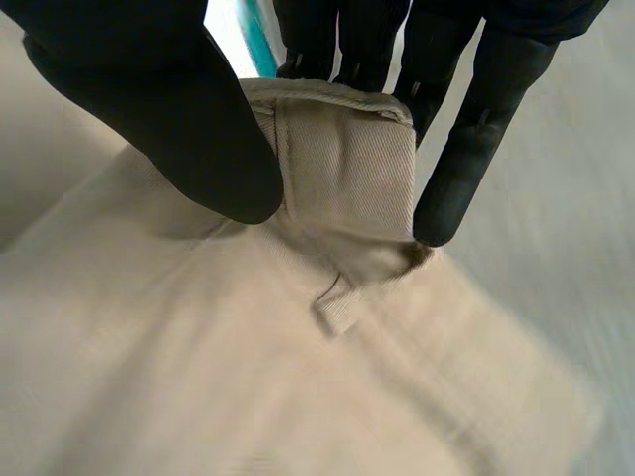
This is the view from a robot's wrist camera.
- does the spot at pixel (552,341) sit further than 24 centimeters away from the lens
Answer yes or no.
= yes
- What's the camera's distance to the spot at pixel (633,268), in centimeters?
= 55.2
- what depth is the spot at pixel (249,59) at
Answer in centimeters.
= 46.4
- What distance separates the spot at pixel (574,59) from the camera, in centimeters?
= 70.9
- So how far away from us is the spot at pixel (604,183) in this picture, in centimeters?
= 60.9
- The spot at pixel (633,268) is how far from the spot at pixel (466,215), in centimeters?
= 24.4
